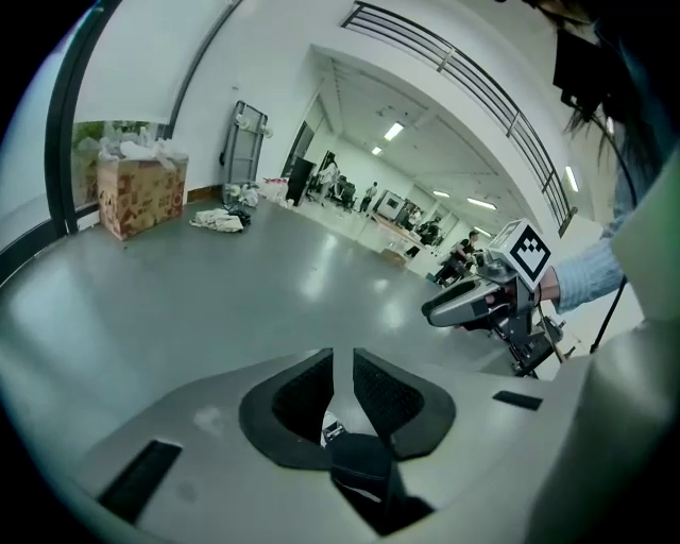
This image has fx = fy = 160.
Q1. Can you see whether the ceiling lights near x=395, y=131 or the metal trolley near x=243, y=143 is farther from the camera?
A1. the ceiling lights

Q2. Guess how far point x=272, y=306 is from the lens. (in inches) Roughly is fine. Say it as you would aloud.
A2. thirty-three inches

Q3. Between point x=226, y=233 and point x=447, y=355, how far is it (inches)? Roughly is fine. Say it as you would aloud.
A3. eighty-five inches

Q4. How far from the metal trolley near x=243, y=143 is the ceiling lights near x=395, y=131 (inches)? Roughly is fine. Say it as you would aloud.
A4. one hundred thirty-two inches

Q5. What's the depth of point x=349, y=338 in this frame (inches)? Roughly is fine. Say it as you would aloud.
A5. thirty-five inches

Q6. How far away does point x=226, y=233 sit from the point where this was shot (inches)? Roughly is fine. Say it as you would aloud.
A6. forty-seven inches

